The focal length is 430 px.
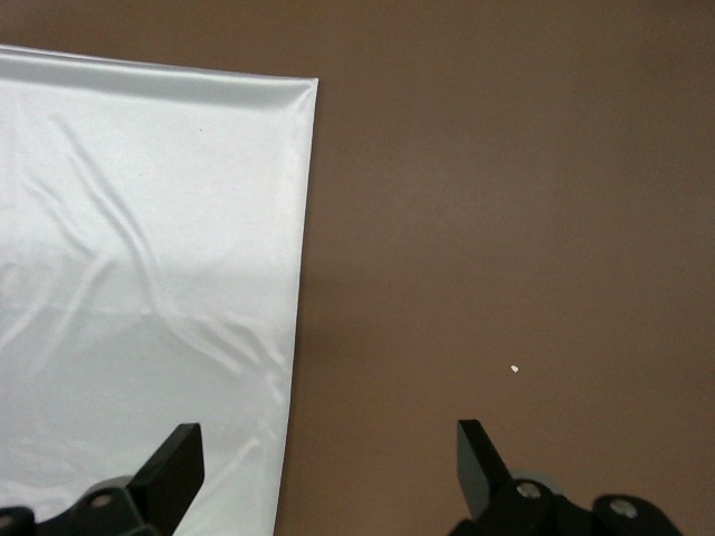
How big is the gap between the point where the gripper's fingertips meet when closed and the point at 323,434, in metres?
0.474

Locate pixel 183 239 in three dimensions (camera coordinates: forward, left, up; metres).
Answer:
(0.580, 0.237, 0.041)

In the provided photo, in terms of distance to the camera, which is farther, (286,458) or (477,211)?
(286,458)

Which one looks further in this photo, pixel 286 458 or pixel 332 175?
pixel 286 458

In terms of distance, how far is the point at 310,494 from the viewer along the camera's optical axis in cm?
61.3

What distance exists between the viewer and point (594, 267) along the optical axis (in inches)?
22.64

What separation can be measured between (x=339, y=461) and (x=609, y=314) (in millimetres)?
424

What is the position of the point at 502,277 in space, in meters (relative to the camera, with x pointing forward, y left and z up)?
(0.579, -0.190, -0.010)

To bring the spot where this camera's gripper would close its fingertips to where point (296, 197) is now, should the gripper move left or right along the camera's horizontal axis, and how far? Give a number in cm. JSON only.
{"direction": "left", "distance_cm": 7.3}

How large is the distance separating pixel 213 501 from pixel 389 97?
0.611 meters

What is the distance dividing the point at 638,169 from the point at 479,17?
286mm

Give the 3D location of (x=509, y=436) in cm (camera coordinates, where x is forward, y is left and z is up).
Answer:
(59.9, -20.9, -23.2)

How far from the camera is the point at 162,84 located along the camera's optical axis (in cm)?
56.1

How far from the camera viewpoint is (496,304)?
0.582m

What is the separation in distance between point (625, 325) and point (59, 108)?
810 mm

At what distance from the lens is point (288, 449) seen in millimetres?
607

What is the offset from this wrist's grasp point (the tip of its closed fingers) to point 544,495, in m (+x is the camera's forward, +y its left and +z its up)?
(-0.062, -0.054, 0.006)

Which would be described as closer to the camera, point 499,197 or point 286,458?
point 499,197

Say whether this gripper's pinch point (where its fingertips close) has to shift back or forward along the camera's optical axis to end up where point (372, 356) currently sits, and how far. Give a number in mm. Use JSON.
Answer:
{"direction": "forward", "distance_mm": 428}

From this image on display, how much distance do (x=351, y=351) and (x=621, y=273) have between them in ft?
1.241

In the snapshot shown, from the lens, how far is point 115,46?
559mm

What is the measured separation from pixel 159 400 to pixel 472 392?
1.428 feet

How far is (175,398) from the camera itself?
1.969 ft

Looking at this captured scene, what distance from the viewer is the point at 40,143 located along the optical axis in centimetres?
57.1

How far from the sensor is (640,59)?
54.9 centimetres
